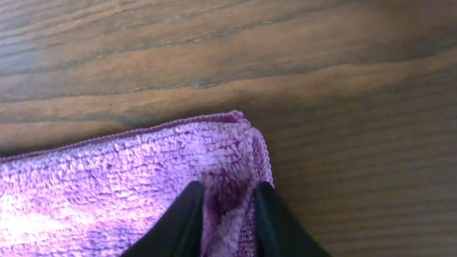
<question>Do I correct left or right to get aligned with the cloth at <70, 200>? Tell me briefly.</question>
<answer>left</answer>
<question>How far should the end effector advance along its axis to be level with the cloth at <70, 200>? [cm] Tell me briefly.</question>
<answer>Looks like 2.4 cm.</answer>
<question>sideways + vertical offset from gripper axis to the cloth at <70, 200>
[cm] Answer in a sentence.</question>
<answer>It's 7.3 cm to the left and 2.3 cm down.</answer>
